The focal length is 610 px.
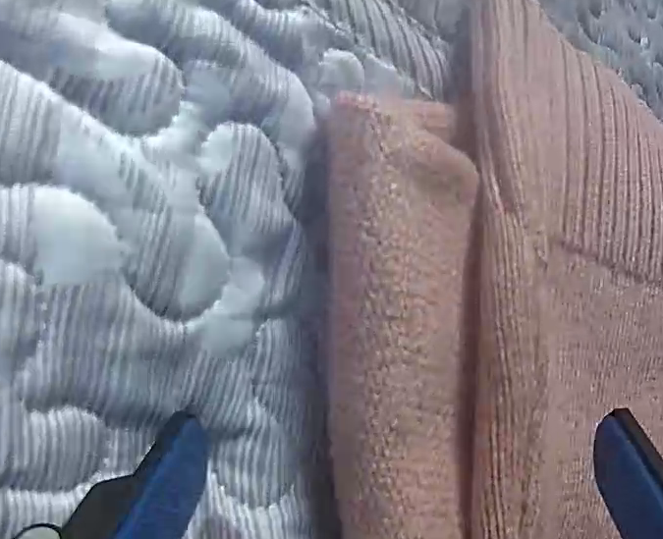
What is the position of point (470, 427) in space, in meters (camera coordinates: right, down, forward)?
(0.032, 0.037, 0.134)

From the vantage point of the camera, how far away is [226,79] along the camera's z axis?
0.352 ft

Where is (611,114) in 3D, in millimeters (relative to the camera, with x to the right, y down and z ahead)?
(98, -55, 191)

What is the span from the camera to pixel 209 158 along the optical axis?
10.5 cm

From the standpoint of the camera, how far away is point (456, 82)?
16.6cm

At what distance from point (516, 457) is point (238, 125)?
0.101 metres

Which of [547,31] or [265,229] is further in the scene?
[547,31]

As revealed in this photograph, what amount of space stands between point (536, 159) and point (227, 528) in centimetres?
12.2

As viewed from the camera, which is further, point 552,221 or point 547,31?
point 547,31

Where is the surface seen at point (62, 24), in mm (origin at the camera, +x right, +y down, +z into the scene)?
(-44, -38, 84)

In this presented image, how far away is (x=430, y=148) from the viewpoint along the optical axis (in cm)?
12.7

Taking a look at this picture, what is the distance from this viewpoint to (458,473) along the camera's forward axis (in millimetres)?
131

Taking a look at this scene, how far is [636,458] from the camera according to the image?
3.58 inches

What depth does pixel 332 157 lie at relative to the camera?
0.416 feet

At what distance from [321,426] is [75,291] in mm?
64

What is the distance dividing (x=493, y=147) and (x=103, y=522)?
0.123m

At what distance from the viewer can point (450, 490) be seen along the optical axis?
0.129 m

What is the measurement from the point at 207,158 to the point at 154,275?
0.076 ft

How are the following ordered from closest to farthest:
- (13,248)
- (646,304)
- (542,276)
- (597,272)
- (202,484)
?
(13,248) → (202,484) → (542,276) → (597,272) → (646,304)

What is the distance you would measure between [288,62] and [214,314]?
0.053 m

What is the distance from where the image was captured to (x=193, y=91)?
102 mm

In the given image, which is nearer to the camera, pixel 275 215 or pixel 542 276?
pixel 275 215

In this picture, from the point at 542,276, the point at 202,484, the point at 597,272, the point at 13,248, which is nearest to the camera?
the point at 13,248
